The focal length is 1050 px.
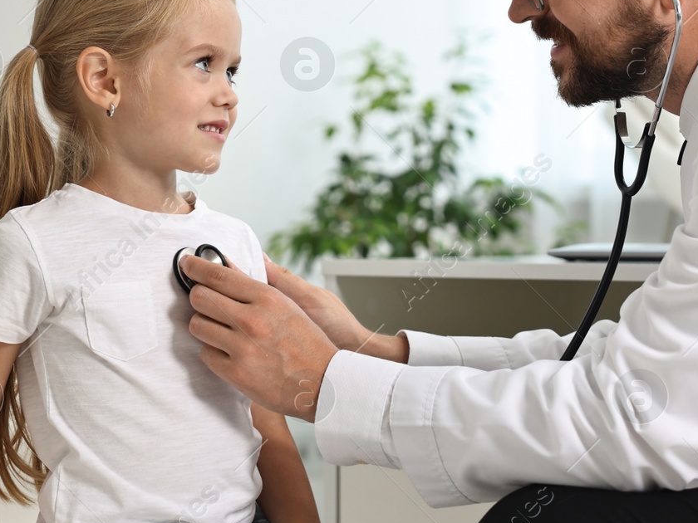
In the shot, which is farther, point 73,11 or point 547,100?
point 547,100

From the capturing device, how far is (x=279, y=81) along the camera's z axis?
2.73 meters

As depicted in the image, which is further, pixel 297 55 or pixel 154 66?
pixel 297 55

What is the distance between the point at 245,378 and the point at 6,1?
5.28 feet

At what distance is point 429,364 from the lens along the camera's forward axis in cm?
112

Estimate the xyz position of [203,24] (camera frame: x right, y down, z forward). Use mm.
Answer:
(-123, -203, 911)

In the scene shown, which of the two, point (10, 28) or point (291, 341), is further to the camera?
point (10, 28)

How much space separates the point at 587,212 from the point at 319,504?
3.91 feet

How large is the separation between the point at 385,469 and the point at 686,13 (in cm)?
67

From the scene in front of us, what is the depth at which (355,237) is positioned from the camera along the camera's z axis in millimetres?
2531

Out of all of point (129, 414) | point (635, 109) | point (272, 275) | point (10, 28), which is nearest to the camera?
point (129, 414)

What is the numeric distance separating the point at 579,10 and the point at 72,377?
603 mm

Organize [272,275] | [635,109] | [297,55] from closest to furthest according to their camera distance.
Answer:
1. [272,275]
2. [635,109]
3. [297,55]

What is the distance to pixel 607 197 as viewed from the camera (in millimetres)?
2685

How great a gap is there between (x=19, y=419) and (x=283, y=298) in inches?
9.6

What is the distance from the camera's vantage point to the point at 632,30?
41.0 inches

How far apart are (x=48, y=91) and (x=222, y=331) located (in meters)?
0.27

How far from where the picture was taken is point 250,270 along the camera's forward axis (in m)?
0.98

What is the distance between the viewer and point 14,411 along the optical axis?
0.93 metres

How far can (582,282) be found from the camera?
1.40 metres

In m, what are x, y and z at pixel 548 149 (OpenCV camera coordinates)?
(0.54, -0.30, 2.80)

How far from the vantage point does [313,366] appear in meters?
0.92

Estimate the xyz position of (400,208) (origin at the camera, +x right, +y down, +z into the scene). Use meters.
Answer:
(0.13, -0.13, 2.68)
